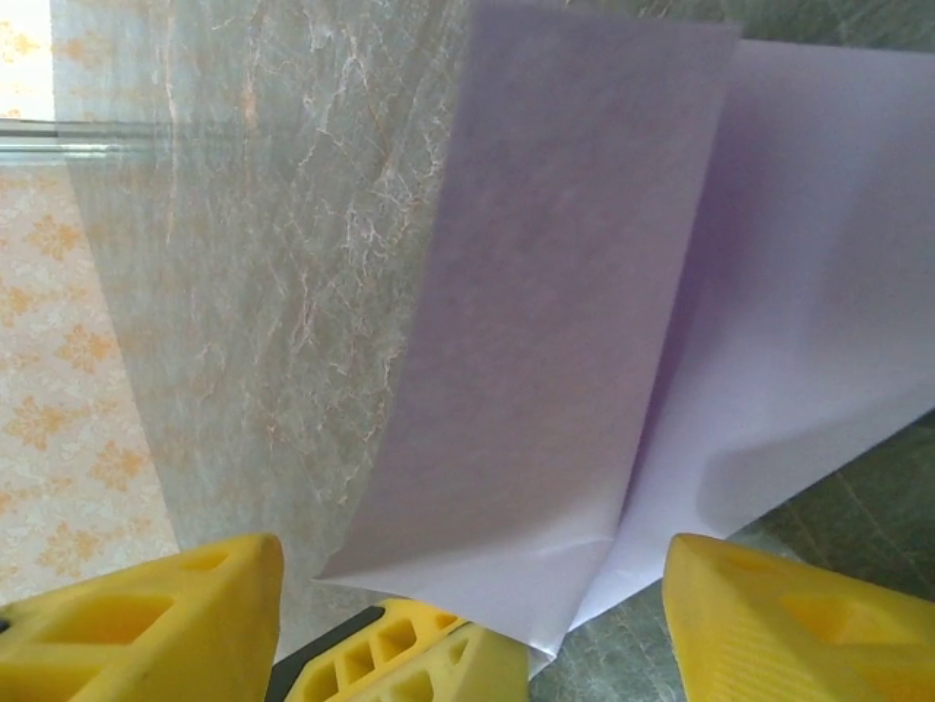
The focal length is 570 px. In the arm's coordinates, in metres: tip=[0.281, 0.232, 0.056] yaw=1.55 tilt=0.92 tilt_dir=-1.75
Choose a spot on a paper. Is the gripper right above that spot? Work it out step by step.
Paper: pixel (799, 335)
Spot straight below the gripper: (600, 495)
Error right in the image ≈ 0.027 m
Error up in the image ≈ 0.038 m
Image right, in the arm's axes = (cos(yaw), sin(yaw)) = (cos(1.55), sin(1.55)) = (0.021, 1.000)
Image up, in the arm's axes = (-sin(yaw), cos(yaw)) = (-1.000, 0.021)
Move = error right × image right + error up × image up = 0.027 × (0.021, 1.000) + 0.038 × (-1.000, 0.021) = (-0.037, 0.028) m
Goal = tip + move = (0.281, 0.232) + (-0.037, 0.028) = (0.244, 0.260) m
Distance to move = √((-0.037)² + 0.028²) = 0.046 m
Lined up (within 0.02 m)? 0.046 ≥ 0.02, so no
